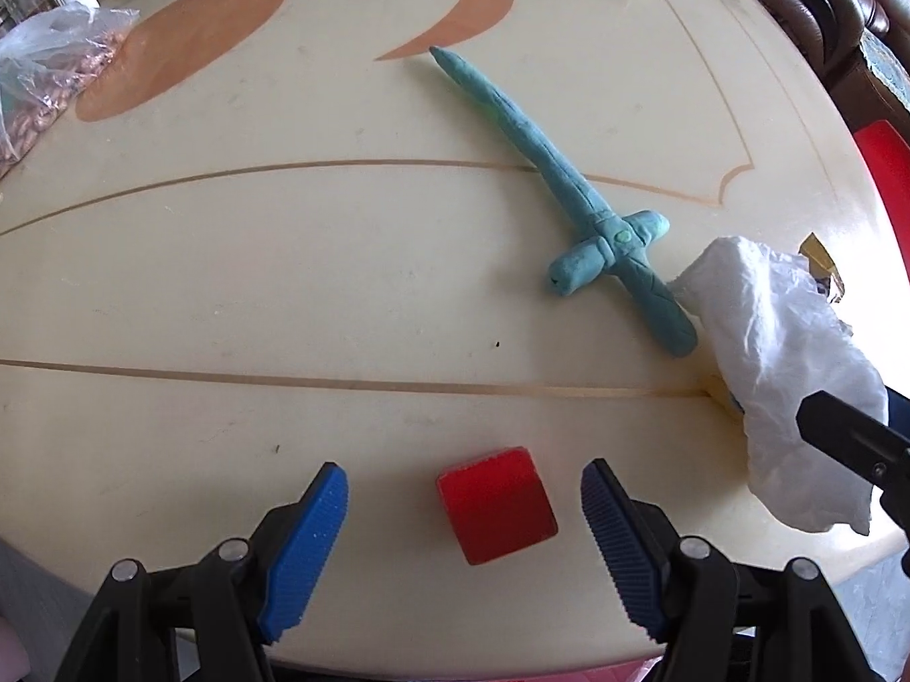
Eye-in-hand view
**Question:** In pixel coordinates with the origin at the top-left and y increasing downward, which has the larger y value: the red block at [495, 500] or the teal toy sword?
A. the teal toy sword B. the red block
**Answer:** B

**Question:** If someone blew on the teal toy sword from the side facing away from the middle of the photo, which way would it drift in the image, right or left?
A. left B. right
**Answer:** A

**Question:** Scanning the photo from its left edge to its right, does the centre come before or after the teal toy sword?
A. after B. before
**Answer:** B

